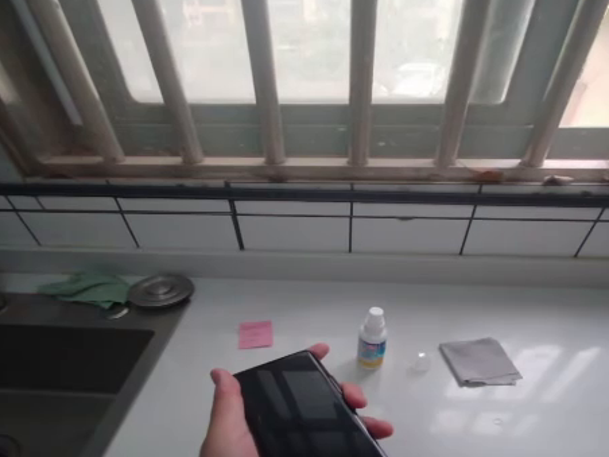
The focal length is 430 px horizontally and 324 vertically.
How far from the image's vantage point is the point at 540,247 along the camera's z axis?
34.79 inches

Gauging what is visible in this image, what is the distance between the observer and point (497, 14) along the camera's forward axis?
498 millimetres

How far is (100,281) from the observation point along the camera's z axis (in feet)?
1.915

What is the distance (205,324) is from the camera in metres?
0.633

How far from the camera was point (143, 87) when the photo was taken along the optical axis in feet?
18.110

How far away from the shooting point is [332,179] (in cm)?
52.4

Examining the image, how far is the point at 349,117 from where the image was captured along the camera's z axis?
47.5cm

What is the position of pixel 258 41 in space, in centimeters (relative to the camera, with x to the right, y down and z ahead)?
(-4.3, -24.1, 43.2)

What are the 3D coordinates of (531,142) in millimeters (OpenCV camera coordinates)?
(258, -129, 484)

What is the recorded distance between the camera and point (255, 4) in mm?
415

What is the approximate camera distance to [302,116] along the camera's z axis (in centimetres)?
49.0
